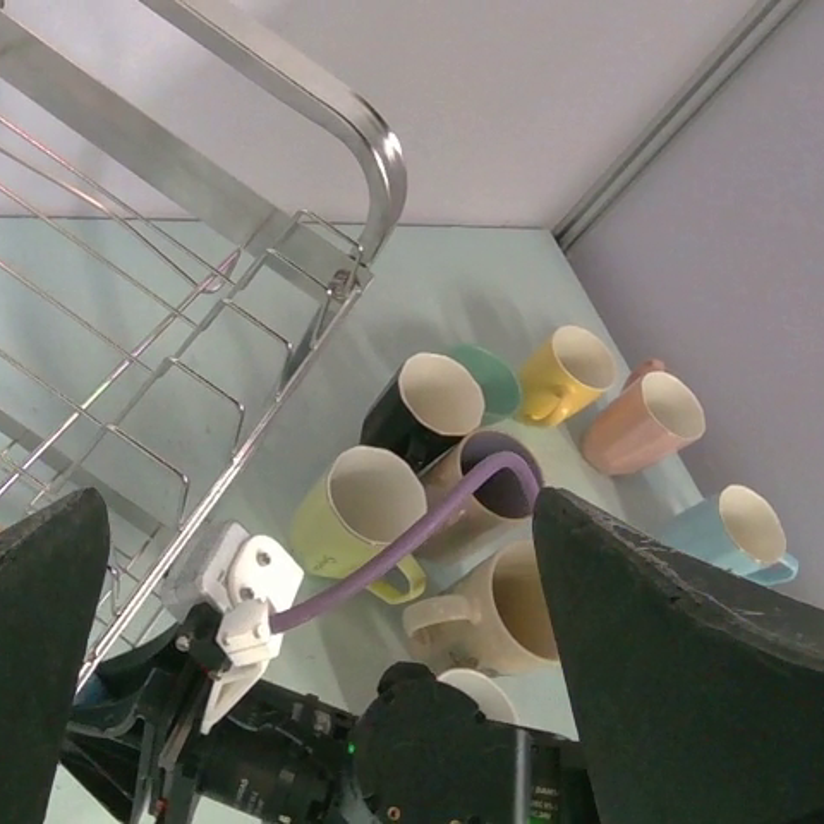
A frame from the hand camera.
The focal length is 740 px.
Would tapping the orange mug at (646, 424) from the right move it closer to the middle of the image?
yes
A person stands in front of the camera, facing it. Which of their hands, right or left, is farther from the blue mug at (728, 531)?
right
